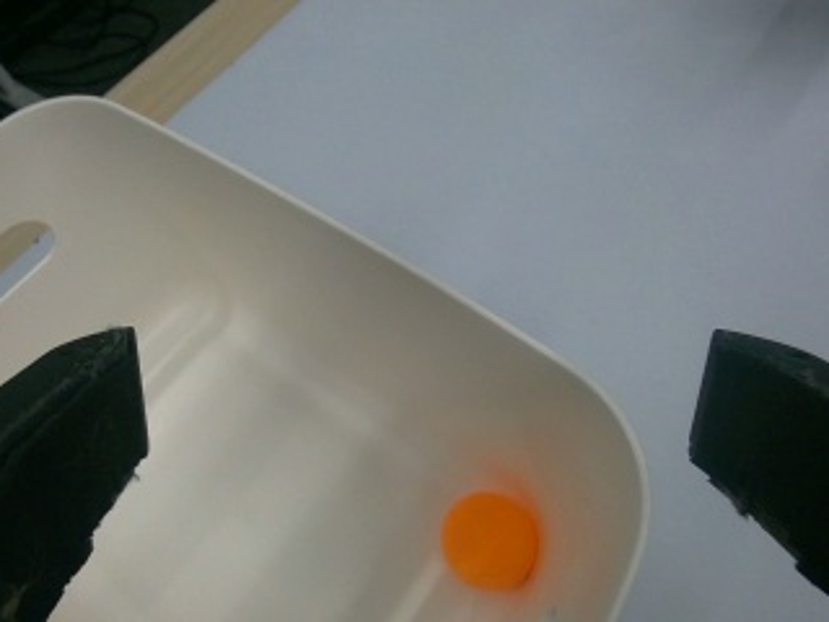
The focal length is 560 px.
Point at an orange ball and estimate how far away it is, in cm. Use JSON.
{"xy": [490, 532], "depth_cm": 24.6}
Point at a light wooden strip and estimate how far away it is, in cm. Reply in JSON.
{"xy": [208, 45], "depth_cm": 49.5}
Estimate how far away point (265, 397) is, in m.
0.309
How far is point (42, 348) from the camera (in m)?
0.282
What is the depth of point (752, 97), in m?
0.371
